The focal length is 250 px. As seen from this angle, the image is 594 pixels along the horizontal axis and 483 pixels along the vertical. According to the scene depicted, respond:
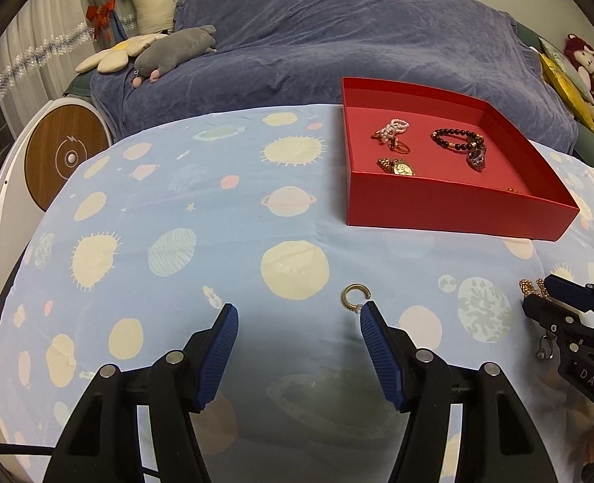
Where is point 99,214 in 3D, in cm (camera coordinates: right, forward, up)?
(-22.5, 21.3, 3.2)

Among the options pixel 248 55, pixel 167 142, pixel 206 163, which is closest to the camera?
pixel 206 163

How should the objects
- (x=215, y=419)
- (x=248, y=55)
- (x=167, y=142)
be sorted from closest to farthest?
(x=215, y=419)
(x=167, y=142)
(x=248, y=55)

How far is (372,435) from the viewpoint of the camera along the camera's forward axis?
0.306 ft

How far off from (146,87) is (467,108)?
42.30 inches

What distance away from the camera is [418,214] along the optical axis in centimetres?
16.1

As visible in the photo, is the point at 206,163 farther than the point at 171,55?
No

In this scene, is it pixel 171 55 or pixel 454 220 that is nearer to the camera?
pixel 454 220

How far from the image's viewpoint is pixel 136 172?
0.262m

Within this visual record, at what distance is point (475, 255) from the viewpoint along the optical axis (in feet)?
0.503

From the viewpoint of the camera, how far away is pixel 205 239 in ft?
0.608

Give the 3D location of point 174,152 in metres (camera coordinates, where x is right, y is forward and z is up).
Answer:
(-0.163, 0.285, 0.119)

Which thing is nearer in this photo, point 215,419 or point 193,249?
point 215,419

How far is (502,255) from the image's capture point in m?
0.150

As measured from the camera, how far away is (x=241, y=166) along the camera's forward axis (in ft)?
0.795

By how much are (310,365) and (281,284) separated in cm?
5.5

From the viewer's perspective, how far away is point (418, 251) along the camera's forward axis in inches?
6.35

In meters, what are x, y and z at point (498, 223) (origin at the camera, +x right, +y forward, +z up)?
(0.164, 0.150, 0.016)

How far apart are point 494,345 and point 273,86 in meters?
0.843

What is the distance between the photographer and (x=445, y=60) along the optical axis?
2.127 feet

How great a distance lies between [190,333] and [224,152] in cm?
20.6

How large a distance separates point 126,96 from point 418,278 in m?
1.198
